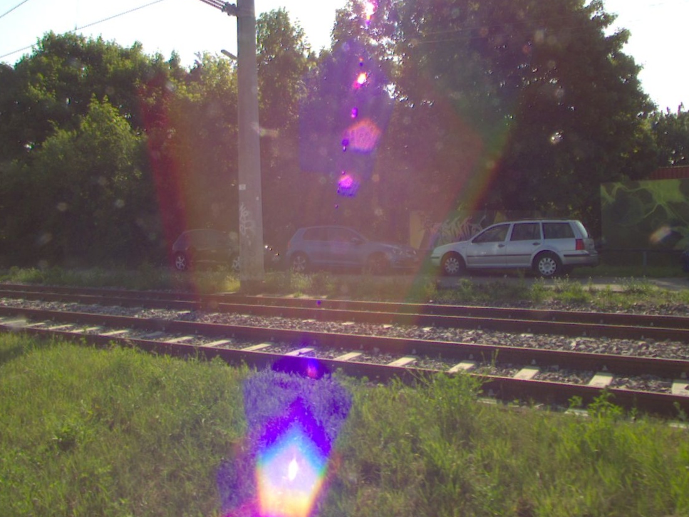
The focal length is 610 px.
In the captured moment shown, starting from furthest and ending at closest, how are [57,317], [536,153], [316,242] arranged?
[536,153] → [316,242] → [57,317]

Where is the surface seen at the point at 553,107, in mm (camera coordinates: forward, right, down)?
(28976, 9797, -6833)

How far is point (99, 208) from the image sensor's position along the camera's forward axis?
26305mm

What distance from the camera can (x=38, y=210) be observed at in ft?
90.2

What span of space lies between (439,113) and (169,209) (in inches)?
584

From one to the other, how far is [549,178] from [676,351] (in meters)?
26.0

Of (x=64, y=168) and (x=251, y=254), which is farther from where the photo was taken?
(x=64, y=168)

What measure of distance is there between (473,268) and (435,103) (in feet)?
52.5

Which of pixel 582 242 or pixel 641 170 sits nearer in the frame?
pixel 582 242

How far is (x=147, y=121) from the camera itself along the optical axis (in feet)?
114

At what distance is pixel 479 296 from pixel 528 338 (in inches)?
141

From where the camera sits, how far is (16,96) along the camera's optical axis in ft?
103

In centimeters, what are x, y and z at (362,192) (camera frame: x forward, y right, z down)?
(2121, 63, -219)

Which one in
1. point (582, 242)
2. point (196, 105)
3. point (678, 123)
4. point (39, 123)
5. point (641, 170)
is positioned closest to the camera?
point (582, 242)

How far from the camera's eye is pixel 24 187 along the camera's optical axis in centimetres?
2717

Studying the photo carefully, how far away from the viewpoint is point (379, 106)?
23.0 meters

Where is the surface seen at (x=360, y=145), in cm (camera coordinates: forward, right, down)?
(2442, 62, -436)

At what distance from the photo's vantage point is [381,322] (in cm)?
899

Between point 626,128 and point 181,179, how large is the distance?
24.5 meters

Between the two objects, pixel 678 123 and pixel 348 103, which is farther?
pixel 678 123

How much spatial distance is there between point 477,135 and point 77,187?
17754 mm

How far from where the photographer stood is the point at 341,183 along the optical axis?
22352 millimetres

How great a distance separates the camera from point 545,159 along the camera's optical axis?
1176 inches
